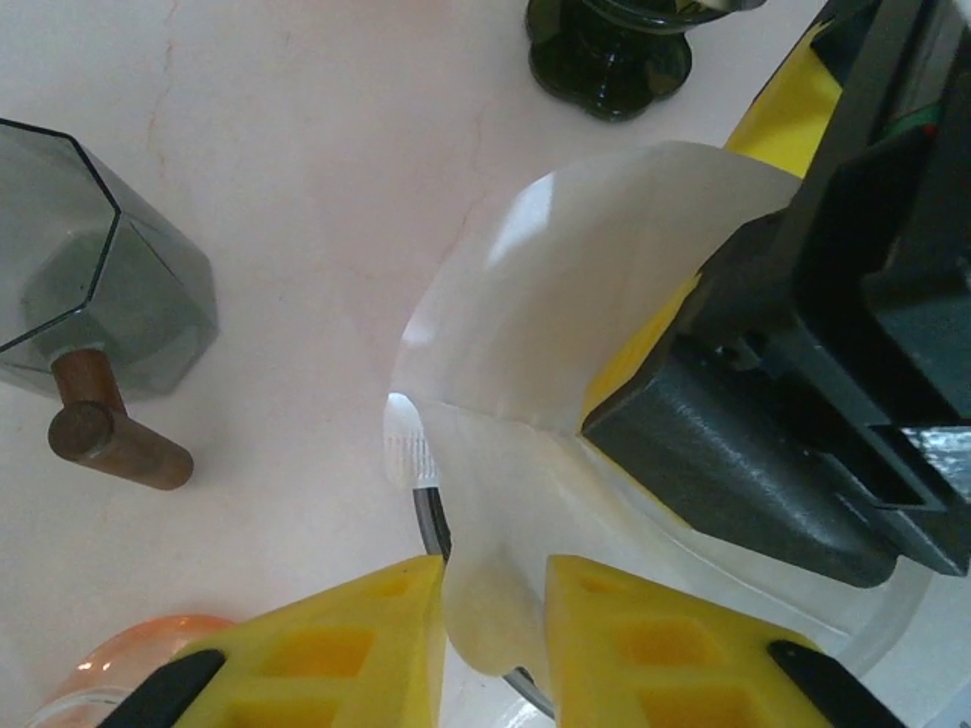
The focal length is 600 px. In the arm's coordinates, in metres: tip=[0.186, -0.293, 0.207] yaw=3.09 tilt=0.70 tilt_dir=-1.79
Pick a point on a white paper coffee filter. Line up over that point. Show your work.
White paper coffee filter: at (562, 334)
Where the gripper would land: (492, 581)
Gap right in the picture ≈ 0.019 m
Gap up in the picture ≈ 0.049 m
Picture right, in the arm's axes = (cos(yaw), sin(yaw)) = (cos(3.09), sin(3.09)) = (-0.999, 0.052)
Picture up, in the arm's axes = (-sin(yaw), cos(yaw)) = (-0.052, -0.999)
Move = gap right × picture right + gap up × picture up = 0.019 × (-0.999, 0.052) + 0.049 × (-0.052, -0.999) = (-0.022, -0.048) m
New position = tip + move = (0.186, -0.293) + (-0.022, -0.048) = (0.164, -0.341) m
Distance to move = √((-0.022)² + (-0.048)²) = 0.053 m
Already lined up (within 0.02 m)? 0.053 ≥ 0.02, so no
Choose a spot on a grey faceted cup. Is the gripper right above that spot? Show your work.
Grey faceted cup: at (93, 296)
Where the gripper would land: (492, 581)
Gap right in the picture ≈ -0.116 m
Gap up in the picture ≈ 0.079 m
Picture right, in the arm's axes = (cos(yaw), sin(yaw)) = (cos(3.09), sin(3.09)) = (-0.999, 0.052)
Picture up, in the arm's axes = (-sin(yaw), cos(yaw)) = (-0.052, -0.999)
Move = gap right × picture right + gap up × picture up = -0.116 × (-0.999, 0.052) + 0.079 × (-0.052, -0.999) = (0.112, -0.085) m
New position = tip + move = (0.186, -0.293) + (0.112, -0.085) = (0.298, -0.378) m
Distance to move = √(0.112² + (-0.085)²) = 0.141 m
Lined up (within 0.02 m)? 0.141 ≥ 0.02, so no
